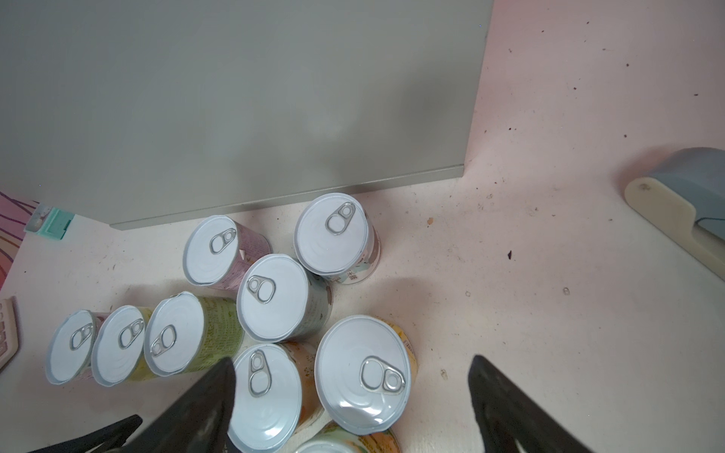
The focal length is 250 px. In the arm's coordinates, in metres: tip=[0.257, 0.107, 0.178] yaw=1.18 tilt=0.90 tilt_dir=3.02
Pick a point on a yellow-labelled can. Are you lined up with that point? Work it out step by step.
Yellow-labelled can: at (363, 373)
Going straight down, the gripper lands at: (390, 354)
Gap right in the picture ~ -0.022 m
Gap up in the picture ~ -0.012 m
Picture right, in the arm's axes = (cos(yaw), sin(yaw)) = (cos(1.18), sin(1.18)) = (0.381, 0.925)
Picture up, in the arm's axes = (-sin(yaw), cos(yaw)) = (-0.925, 0.381)
Move = gap right * picture right + gap up * picture up = -0.022 * (0.381, 0.925) + (-0.012) * (-0.925, 0.381) = (0.003, -0.025) m
Target = tip + move = (0.257, 0.107) + (0.003, -0.025) = (0.260, 0.082) m
Length of the move = sqrt(0.003**2 + (-0.025)**2) = 0.025 m
Lined up (within 0.02 m)? 0.025 >= 0.02, so no
